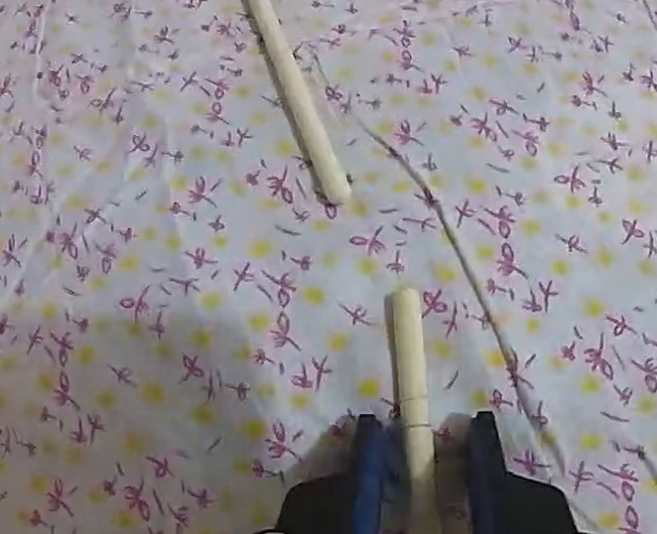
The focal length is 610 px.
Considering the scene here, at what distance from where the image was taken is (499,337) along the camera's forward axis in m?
0.129

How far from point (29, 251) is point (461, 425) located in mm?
117

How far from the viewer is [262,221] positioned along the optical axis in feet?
0.482

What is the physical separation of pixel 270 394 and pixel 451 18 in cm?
12.1

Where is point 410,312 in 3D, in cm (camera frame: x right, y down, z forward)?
(1.8, 1.0, 13.3)

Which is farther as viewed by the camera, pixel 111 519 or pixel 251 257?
pixel 251 257

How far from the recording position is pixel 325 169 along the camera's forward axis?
0.149 m

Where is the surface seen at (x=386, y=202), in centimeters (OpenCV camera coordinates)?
(1.4, -1.5, 14.6)

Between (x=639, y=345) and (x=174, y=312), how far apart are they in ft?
0.348

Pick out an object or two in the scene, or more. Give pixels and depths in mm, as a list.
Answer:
- loose chopstick (268, 23): 174 mm
- pale chopstick (410, 367): 127 mm

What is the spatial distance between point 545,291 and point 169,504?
0.312ft

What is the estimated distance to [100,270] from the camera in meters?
0.145

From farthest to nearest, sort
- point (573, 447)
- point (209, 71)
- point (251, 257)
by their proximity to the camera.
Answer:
point (209, 71) > point (251, 257) > point (573, 447)

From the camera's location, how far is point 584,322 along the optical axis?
128mm

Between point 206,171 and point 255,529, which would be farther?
point 206,171

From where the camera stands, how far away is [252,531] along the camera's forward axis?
0.117 m

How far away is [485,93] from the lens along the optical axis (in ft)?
0.519

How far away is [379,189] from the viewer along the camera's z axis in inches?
5.82
